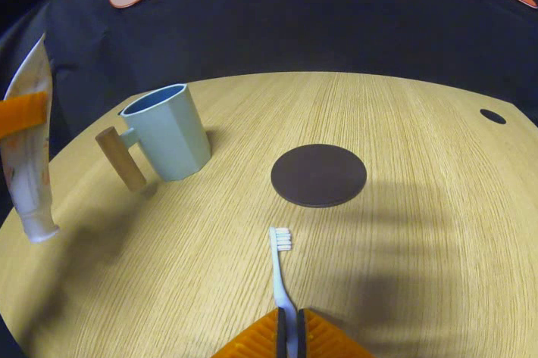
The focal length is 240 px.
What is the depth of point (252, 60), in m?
0.432
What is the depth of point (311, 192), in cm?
19.3
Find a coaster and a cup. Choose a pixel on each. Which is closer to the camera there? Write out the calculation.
Coaster: at (318, 175), depth: about 20.6 cm
Cup: at (167, 131), depth: about 18.3 cm
Comparison: 18.3 < 20.6
Closer to the camera: cup
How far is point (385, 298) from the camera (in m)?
0.131
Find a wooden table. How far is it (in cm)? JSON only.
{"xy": [445, 248], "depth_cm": 14.5}
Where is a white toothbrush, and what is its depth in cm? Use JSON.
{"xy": [279, 272], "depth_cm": 15.3}
